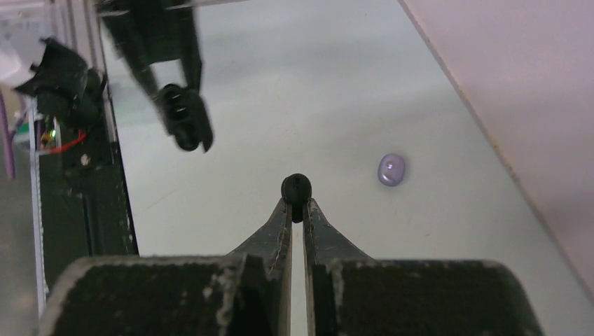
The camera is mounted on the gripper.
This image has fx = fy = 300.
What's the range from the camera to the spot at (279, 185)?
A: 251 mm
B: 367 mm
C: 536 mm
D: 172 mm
C
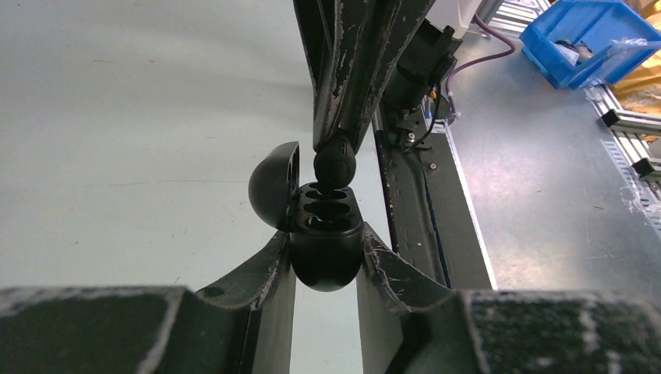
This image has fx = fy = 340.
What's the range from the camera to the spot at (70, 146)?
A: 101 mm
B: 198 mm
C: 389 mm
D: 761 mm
C
